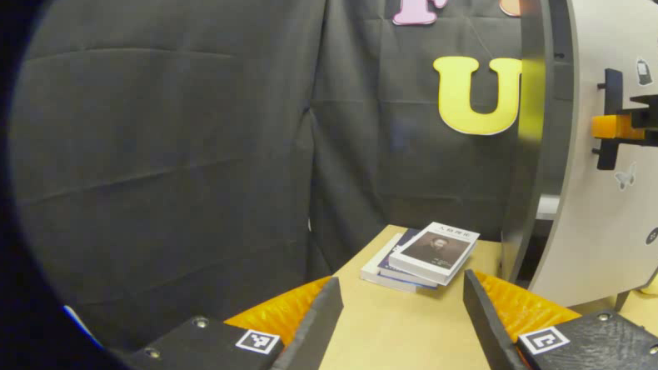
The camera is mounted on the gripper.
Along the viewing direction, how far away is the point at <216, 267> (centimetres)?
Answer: 88.7 cm
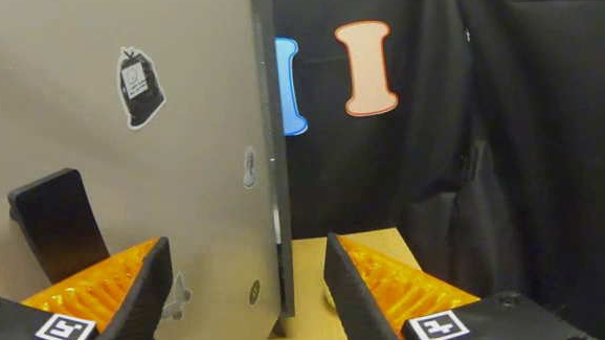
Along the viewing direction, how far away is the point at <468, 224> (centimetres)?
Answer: 92.9 cm
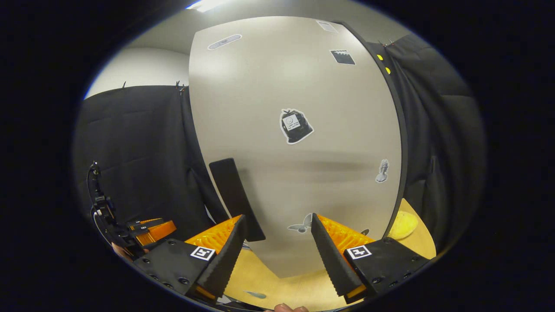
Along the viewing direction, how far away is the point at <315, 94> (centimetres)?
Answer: 18.8 cm
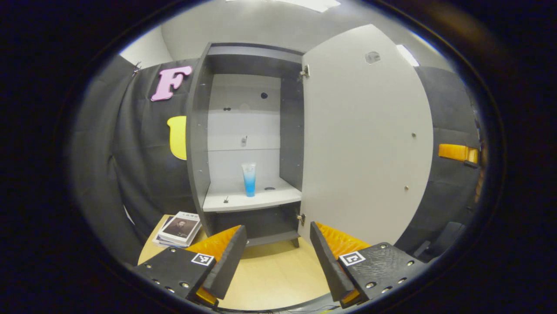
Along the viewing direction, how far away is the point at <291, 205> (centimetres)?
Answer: 61.7 cm
